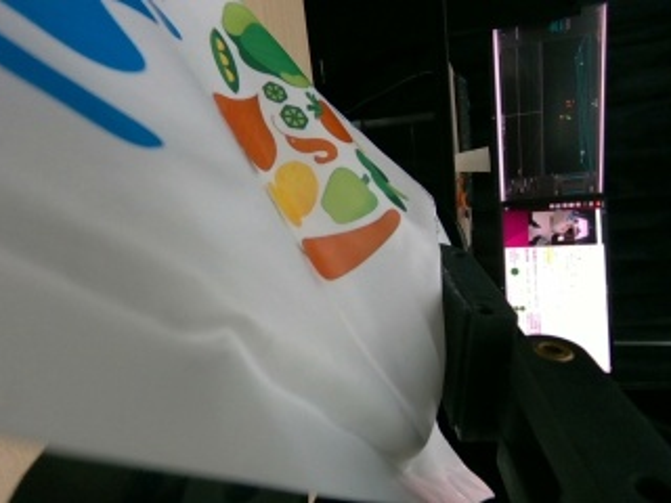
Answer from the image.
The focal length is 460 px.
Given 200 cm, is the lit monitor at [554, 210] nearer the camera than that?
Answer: No.
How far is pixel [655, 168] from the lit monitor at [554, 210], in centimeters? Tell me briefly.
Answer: Straight-line distance, pixel [655, 168] to the lit monitor at [554, 210]: 78 cm.
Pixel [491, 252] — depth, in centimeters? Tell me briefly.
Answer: From where the picture was taken, pixel [491, 252] is about 415 cm away.
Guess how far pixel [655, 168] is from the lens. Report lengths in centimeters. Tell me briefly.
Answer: Pixel [655, 168] sits 341 cm from the camera.
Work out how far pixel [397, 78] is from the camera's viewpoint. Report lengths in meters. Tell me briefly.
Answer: Seen from the camera, pixel [397, 78] lies at a depth of 3.08 m.
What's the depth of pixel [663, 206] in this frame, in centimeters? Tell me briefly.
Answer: From the viewpoint of this photo, pixel [663, 206] is 344 cm away.
